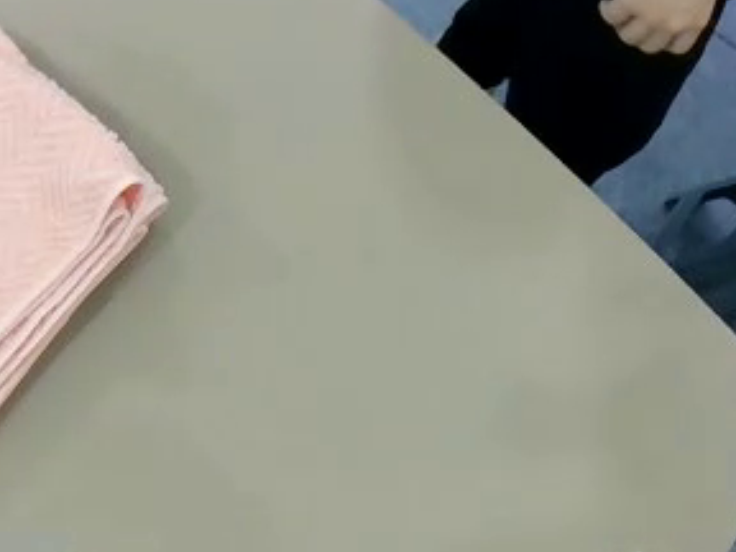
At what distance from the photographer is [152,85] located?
665mm

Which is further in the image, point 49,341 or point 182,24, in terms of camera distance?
point 182,24

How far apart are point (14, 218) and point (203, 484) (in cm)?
22.0

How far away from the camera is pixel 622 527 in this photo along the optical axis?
0.676 meters

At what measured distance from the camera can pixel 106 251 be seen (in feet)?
1.908

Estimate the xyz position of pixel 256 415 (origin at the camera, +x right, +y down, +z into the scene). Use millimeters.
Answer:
(-77, 96, 632)

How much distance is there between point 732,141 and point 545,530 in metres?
1.456

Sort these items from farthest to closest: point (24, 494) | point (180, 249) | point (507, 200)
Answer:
point (507, 200), point (180, 249), point (24, 494)

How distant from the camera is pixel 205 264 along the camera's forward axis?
0.646m

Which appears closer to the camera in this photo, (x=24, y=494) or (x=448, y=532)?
(x=24, y=494)

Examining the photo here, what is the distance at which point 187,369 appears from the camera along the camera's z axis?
62.9 cm

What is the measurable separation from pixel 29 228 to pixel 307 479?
255mm

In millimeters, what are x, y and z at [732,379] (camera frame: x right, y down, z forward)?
(303, 82, 724)

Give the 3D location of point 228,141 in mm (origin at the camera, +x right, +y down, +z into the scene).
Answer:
(-101, -99, 669)

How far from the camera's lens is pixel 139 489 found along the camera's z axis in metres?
0.605

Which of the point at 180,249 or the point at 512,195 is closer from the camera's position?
the point at 180,249

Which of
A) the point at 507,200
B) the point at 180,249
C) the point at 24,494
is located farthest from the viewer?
the point at 507,200

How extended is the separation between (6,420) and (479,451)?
1.107 feet

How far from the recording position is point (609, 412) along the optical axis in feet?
2.271

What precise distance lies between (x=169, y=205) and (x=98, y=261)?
87 millimetres

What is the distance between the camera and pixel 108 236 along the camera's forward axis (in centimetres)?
58.2

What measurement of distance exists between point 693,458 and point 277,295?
0.355 m

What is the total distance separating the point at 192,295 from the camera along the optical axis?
640 mm
